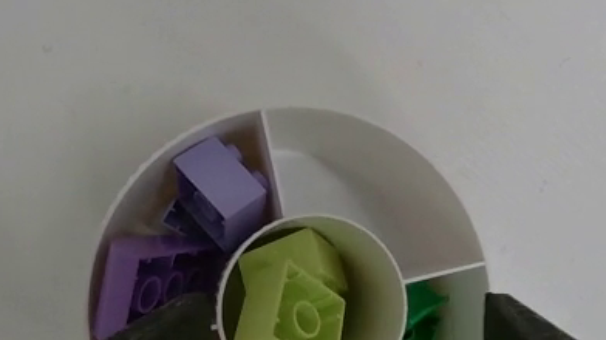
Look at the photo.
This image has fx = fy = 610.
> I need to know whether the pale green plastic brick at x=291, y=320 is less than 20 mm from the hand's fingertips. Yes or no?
No
